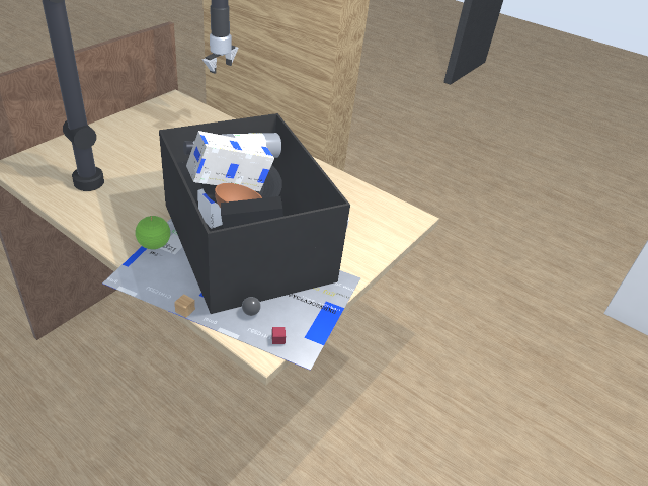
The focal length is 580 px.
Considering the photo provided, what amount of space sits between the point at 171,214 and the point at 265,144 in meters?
0.291

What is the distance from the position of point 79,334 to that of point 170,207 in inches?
34.98

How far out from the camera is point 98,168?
151.0 centimetres

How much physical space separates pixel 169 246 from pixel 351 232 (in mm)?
452

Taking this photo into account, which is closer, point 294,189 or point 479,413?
point 294,189

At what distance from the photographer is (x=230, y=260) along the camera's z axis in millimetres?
1135

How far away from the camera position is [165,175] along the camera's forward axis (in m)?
1.376

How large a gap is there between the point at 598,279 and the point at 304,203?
1691 mm

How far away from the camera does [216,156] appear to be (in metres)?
1.240

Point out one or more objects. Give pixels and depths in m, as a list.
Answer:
- ball (251, 306): 1.191 m
- cube (184, 306): 1.177 m
- block (250, 211): 1.168 m
- box (229, 161): 1.263 m

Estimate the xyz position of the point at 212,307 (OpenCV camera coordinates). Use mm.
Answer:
(-234, 134, 1196)

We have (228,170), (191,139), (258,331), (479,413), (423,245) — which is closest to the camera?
(258,331)

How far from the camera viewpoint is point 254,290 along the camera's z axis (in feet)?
3.999

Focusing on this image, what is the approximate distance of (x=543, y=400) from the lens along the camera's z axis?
2.025m

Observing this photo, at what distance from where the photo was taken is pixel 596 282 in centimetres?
252.6

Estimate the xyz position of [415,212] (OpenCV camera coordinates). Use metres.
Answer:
(0.243, -0.082, 1.562)

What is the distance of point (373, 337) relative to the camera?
84.87 inches

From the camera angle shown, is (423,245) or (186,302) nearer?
(186,302)
